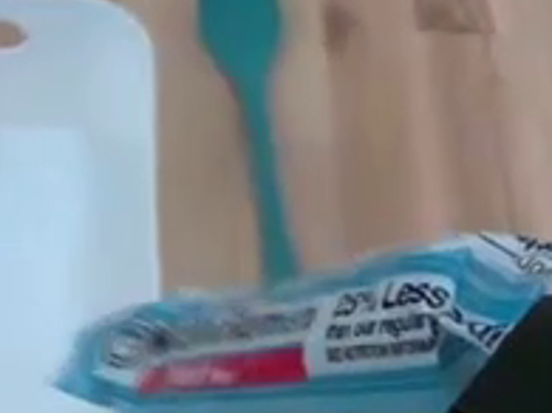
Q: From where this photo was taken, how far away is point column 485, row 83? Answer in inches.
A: Looks like 16.5 inches.
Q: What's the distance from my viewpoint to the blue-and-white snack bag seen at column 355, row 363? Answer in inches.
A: Depth: 5.2 inches.
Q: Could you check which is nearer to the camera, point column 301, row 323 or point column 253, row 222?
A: The nearer one is point column 301, row 323.
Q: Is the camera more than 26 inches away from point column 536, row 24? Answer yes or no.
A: No
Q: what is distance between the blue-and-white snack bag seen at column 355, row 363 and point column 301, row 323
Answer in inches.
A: That's roughly 0.6 inches.
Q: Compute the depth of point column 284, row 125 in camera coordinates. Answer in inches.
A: That's 15.9 inches.
